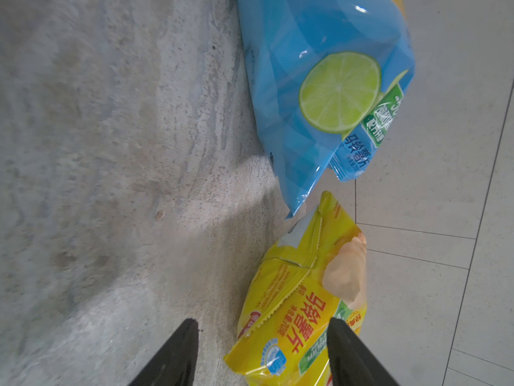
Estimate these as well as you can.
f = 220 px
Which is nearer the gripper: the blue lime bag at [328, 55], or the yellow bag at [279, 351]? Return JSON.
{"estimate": "yellow bag"}
